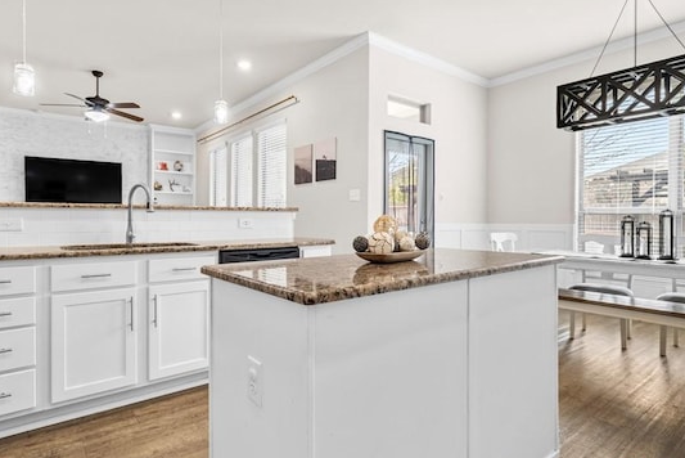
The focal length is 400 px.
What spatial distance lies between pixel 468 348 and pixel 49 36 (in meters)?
4.80

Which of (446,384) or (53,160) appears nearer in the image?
(446,384)

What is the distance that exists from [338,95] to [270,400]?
12.5 ft

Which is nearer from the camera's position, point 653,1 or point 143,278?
point 143,278

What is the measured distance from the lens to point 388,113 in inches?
174

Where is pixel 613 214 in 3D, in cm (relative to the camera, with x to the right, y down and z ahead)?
(300, -16, 463)

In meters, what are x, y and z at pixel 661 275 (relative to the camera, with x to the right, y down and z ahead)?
(2.27, 0.34, 3.00)

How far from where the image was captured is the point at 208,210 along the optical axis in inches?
123

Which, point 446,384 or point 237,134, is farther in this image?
point 237,134

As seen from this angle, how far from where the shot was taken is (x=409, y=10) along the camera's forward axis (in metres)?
3.63

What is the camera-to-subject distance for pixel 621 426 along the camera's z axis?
7.01ft

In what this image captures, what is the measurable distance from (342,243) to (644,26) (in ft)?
11.9

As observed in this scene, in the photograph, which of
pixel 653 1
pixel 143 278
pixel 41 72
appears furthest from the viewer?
pixel 41 72

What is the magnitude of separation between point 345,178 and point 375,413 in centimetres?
337

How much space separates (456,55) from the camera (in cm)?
468

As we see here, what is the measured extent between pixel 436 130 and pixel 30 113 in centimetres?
651

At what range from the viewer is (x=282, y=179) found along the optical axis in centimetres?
539

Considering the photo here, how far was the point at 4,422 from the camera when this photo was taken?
188 centimetres

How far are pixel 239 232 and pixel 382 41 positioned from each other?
248 centimetres

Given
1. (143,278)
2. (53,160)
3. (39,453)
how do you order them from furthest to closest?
(53,160) > (143,278) > (39,453)

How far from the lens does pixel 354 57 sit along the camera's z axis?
4.21m

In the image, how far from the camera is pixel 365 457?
1074 mm

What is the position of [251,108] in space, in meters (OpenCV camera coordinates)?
(-1.40, -1.83, 5.97)
